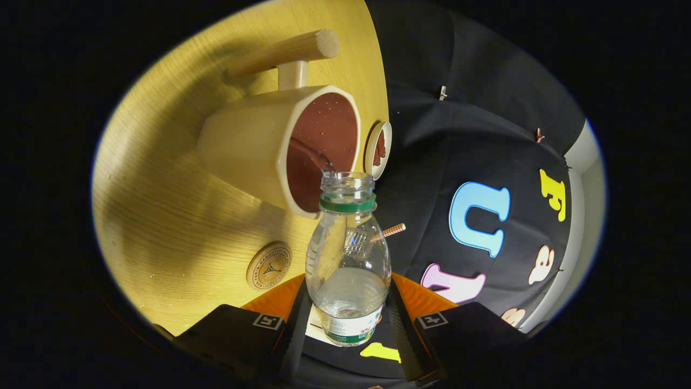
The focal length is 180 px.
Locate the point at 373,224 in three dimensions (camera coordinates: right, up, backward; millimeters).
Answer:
(14, -15, -103)

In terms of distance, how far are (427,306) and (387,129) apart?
592mm

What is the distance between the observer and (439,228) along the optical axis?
1.938ft

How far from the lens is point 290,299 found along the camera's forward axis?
0.307 ft

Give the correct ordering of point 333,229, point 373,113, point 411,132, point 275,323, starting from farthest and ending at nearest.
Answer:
point 411,132 → point 373,113 → point 333,229 → point 275,323

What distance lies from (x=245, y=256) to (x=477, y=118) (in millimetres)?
1129

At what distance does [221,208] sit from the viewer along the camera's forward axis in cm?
12.8

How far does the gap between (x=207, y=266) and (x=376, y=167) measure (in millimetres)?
554

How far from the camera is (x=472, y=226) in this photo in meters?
0.557

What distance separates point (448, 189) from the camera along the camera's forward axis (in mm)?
632

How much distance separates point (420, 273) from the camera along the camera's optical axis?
1.819 ft

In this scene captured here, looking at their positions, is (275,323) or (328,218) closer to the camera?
(275,323)

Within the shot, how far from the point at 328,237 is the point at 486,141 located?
3.216 feet

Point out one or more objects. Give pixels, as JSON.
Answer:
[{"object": "wooden table", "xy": [162, 216]}, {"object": "small round dish", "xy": [378, 149]}, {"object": "round wooden coaster", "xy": [269, 265]}, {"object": "cream cup", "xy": [253, 143]}, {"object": "clear plastic bottle", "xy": [348, 259]}]

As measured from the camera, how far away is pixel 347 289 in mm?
95

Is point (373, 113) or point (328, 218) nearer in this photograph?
point (328, 218)

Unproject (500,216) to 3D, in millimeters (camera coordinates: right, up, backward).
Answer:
(629, -72, -532)

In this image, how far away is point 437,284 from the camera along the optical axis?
0.524m
